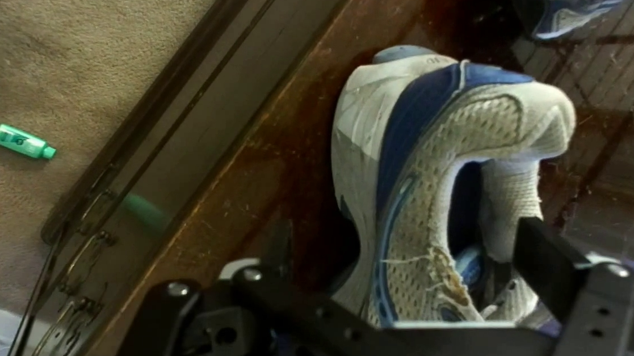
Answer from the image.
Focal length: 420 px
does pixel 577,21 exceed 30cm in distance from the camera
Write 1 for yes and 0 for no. 0
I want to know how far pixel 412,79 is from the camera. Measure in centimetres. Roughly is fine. 20cm
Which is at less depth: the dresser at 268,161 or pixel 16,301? The dresser at 268,161
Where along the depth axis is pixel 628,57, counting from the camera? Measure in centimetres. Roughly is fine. 32cm
